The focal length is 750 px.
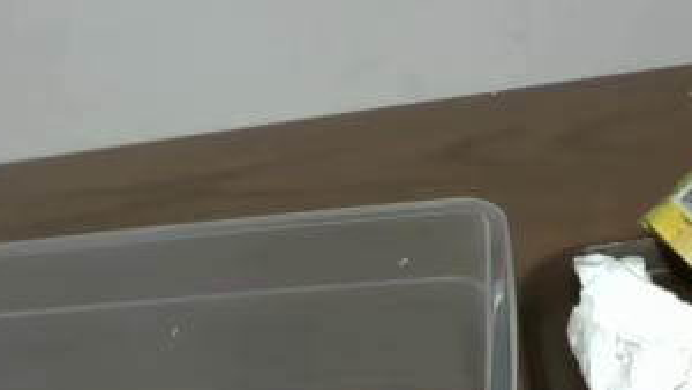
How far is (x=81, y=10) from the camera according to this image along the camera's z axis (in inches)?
24.11

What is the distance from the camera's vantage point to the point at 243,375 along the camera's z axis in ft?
1.109

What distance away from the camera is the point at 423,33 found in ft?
1.924

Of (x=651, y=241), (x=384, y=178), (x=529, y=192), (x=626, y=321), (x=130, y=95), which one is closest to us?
(x=626, y=321)

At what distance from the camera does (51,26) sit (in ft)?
2.042

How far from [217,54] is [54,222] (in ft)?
0.589

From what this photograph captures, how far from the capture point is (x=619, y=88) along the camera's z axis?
0.559m

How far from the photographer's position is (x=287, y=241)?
0.298 metres

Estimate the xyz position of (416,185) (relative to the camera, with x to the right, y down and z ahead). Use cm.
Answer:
(4.8, -0.6, 50.0)

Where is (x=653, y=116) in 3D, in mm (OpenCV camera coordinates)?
(218, -55, 512)

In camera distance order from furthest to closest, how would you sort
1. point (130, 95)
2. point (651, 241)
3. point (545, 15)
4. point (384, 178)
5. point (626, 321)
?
point (130, 95) > point (545, 15) > point (384, 178) > point (651, 241) > point (626, 321)

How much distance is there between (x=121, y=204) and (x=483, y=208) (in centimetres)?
36.9

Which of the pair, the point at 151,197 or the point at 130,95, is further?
the point at 130,95

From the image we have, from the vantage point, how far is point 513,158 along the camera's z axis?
50.3 cm

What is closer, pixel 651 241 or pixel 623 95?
pixel 651 241

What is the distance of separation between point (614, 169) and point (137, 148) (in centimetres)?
39.8

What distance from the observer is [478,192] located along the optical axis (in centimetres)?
47.4

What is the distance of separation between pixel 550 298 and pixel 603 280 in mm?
41

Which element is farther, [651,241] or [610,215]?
[610,215]

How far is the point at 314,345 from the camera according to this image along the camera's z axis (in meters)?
0.322

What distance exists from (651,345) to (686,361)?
0.56 inches

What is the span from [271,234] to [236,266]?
0.90 inches

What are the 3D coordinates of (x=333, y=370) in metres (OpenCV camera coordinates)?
(-0.005, 0.076, 0.326)
